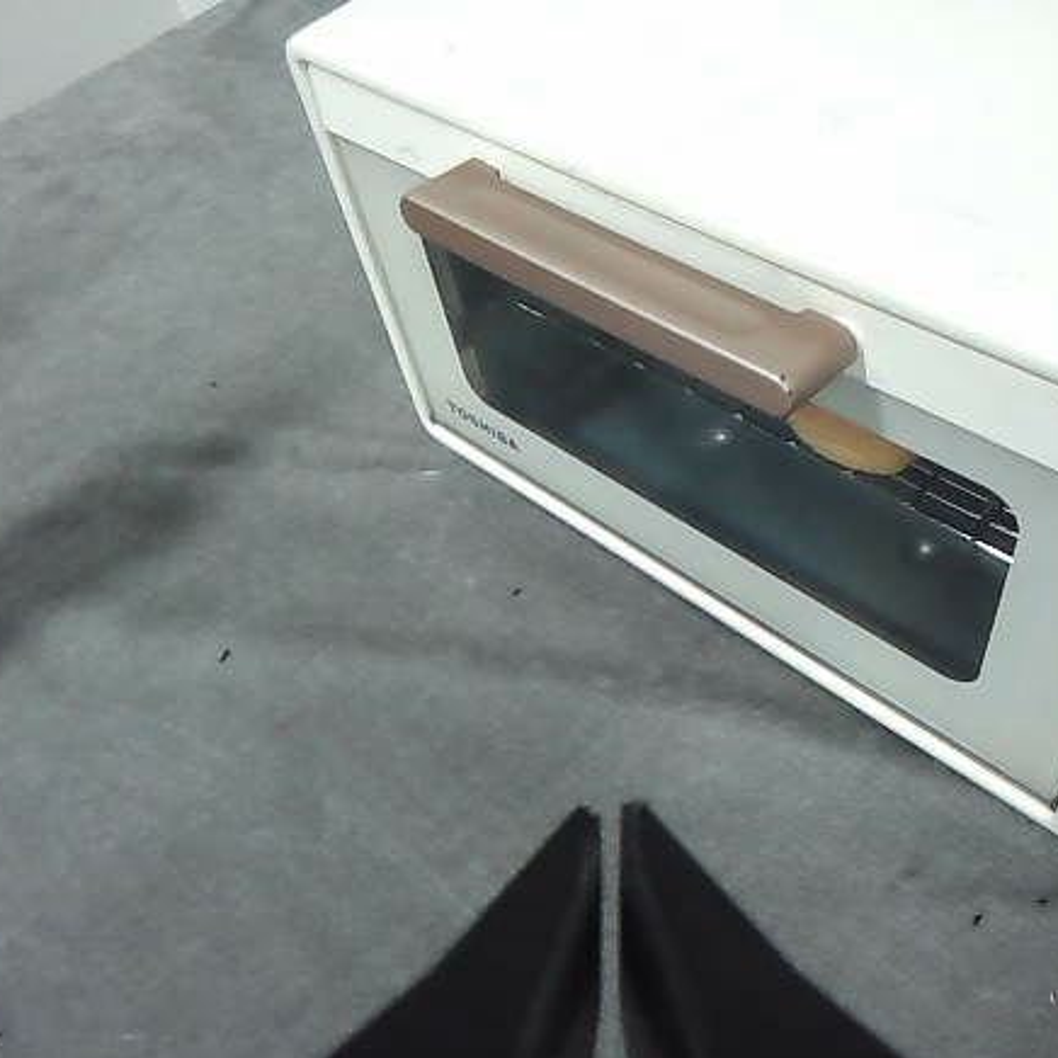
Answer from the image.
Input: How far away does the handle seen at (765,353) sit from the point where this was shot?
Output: Approx. 25.0 centimeters.
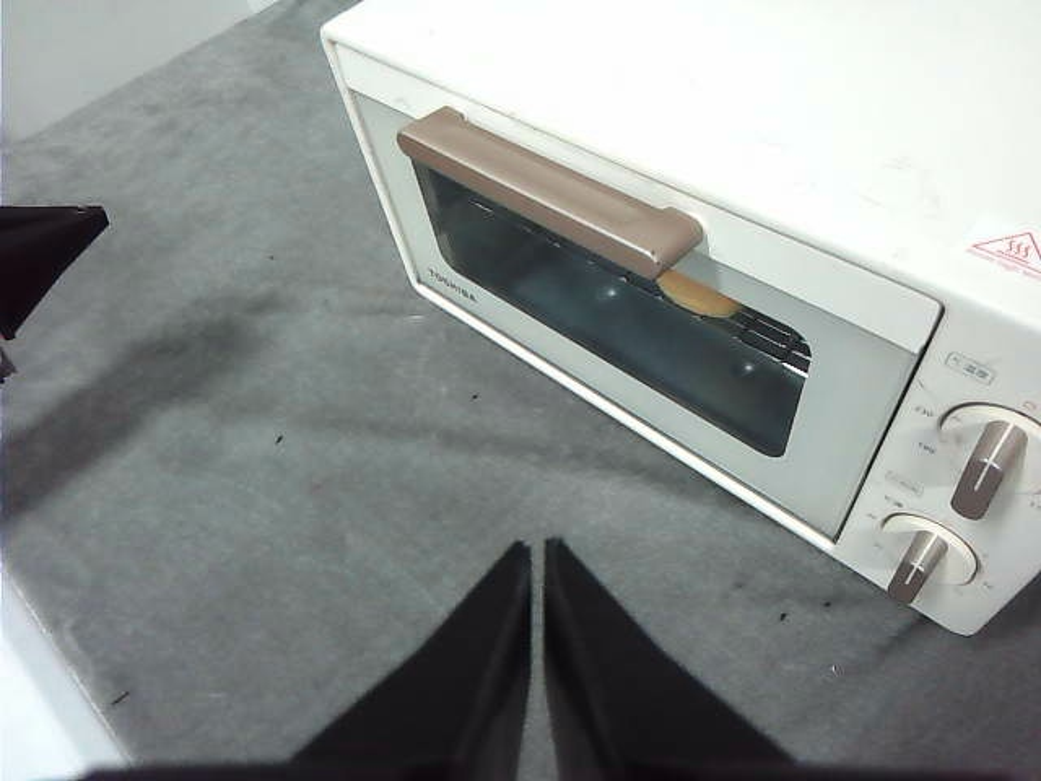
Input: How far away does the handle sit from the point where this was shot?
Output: Approx. 24.9 centimeters.
